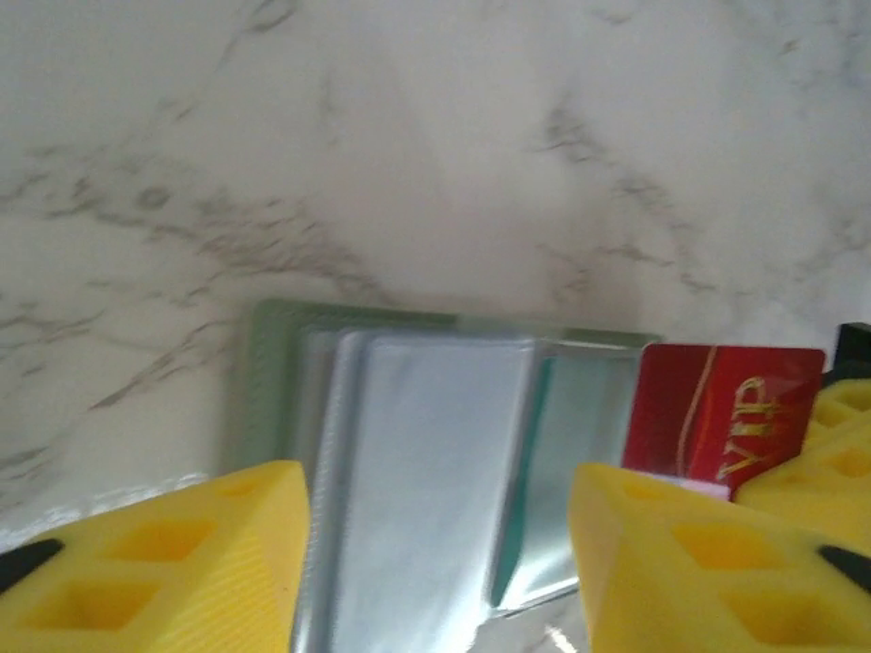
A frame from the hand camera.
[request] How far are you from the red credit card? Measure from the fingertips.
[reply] I'd put it at 8.2 cm.
